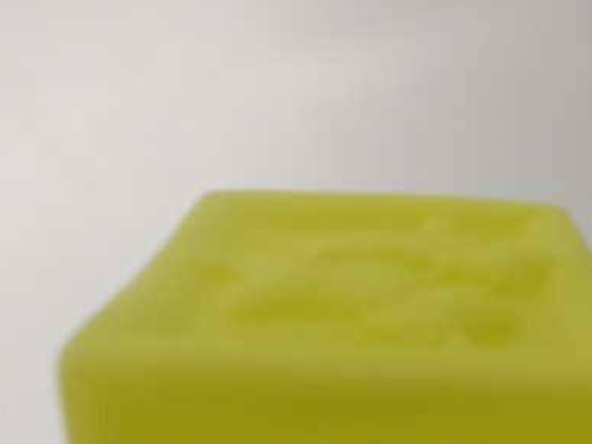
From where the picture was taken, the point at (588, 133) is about 350 mm away.
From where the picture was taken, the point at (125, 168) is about 380 mm away.
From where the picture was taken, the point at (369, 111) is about 358 mm away.
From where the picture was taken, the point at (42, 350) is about 416 mm away.
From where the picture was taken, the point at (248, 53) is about 356 mm away.
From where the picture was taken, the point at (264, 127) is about 366 mm away.
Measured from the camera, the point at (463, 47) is 344 mm away.
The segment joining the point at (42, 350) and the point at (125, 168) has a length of 108 mm.
